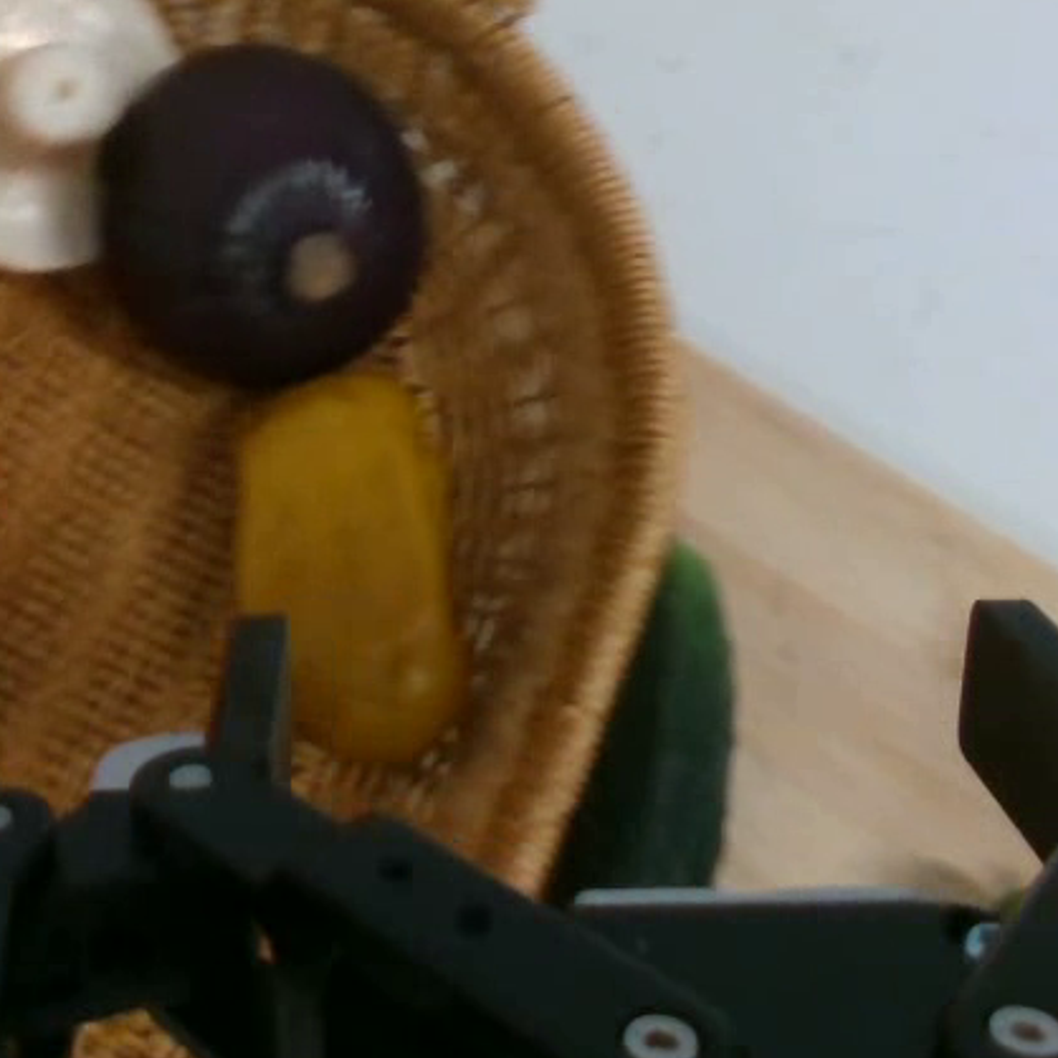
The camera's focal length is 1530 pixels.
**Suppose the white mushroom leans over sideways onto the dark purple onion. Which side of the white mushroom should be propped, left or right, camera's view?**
Right

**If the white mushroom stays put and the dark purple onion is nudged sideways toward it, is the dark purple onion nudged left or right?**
Left

